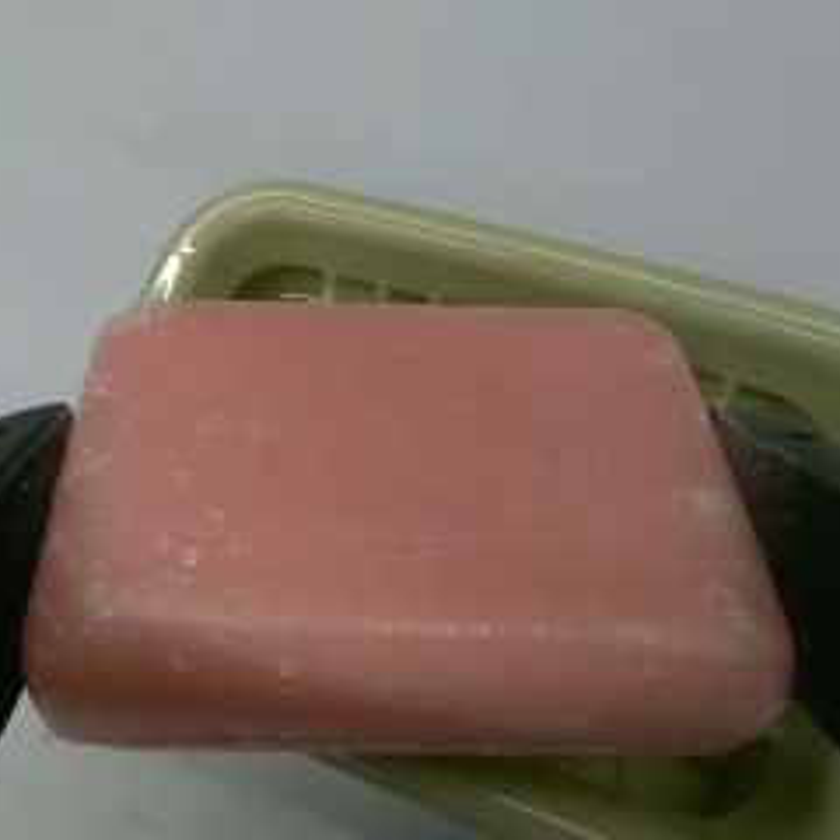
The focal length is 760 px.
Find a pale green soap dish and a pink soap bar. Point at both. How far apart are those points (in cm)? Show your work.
Pale green soap dish: pixel (281, 239), depth ≈ 13.7 cm
Pink soap bar: pixel (400, 551), depth ≈ 7.5 cm
Offset in the image plane ≈ 4.8 cm
Depth offset = 13.7 − 7.5 = 6.2 cm
Distance = √(offset in the image plane² + depth offset²) = √(4.8² + 6.2²) = 7.8 cm
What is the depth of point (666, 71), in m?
0.168
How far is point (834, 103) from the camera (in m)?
0.159
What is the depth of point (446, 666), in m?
0.070
